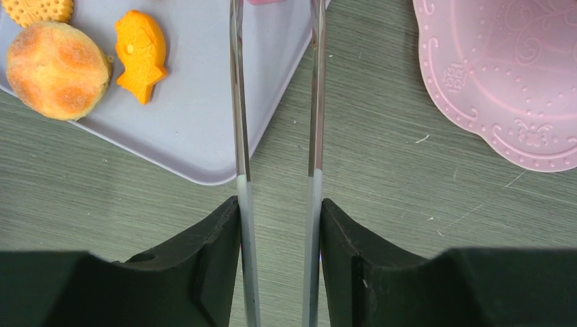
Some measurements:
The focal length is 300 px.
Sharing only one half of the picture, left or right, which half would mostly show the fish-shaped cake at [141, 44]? left
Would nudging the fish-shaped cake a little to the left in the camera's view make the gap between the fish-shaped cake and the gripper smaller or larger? larger
